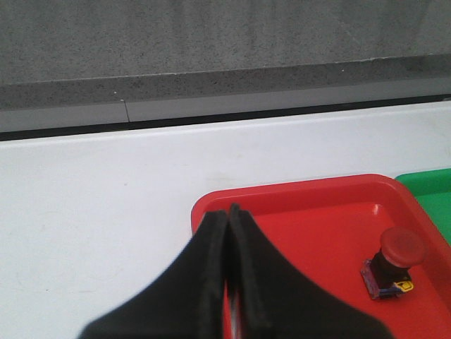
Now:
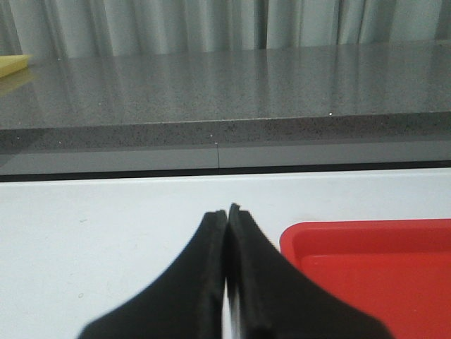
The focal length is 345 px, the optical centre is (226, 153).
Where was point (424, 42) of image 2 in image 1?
out of view
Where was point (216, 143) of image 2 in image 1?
[122, 100]
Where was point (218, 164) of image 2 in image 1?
[128, 119]
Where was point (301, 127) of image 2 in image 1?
[213, 81]
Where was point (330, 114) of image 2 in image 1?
[241, 66]
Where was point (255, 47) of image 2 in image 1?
out of view
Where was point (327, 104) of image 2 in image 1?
[239, 52]
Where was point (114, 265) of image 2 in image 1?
[20, 253]
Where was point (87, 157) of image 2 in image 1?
out of view
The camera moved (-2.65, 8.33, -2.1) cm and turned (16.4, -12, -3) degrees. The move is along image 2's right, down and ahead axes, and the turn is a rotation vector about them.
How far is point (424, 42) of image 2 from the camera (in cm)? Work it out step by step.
In image 1: out of view, so can't triangulate
Estimated depth ≈ 103.6 cm
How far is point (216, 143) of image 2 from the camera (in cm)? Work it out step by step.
In image 1: (122, 100)
Lens distortion: small
With the camera's turn undone = (122, 100) rotated by (-16.4, 12, 3) degrees = (198, 197)
Parallax in y = 197 − 143 = 54 px
Pixels from centre = 197 − 153 = 44 px
Depth = (focal length × move down − pixels from centre × move ahead) ÷ parallax = (345 × 8.33 − 44 × (-2.1)) ÷ 54 = (2873.85 − (-92.4)) ÷ 54 = 2966.25 ÷ 54 = 54.9 cm
